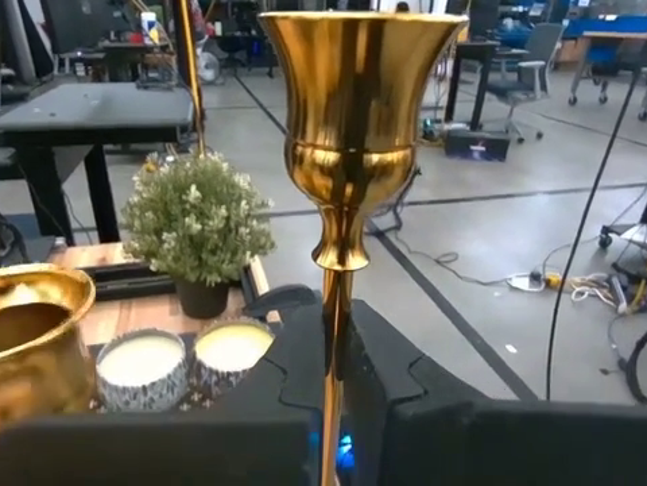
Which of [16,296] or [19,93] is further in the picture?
[19,93]

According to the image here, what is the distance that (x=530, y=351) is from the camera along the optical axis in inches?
72.95

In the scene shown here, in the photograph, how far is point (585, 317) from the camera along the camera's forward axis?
208.0 cm

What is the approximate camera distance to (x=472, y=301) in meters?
2.14

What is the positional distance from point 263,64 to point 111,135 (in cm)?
686.7

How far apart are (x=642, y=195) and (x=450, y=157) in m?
1.46

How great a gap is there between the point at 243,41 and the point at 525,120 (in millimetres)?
4390

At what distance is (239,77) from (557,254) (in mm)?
6187

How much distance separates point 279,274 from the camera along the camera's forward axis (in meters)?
2.28

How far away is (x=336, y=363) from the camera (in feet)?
0.31

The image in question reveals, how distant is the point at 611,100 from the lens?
20.752ft

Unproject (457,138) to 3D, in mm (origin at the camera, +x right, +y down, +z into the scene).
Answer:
(1233, -970, 4176)

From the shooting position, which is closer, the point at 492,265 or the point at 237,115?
the point at 492,265

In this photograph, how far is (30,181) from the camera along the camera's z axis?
1.00 meters

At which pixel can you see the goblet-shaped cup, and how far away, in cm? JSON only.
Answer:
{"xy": [360, 100], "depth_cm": 8.3}

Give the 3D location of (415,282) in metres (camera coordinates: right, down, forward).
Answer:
(0.463, 0.203, 2.273)

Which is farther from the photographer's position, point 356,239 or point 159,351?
point 159,351

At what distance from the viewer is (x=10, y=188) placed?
2.25 metres
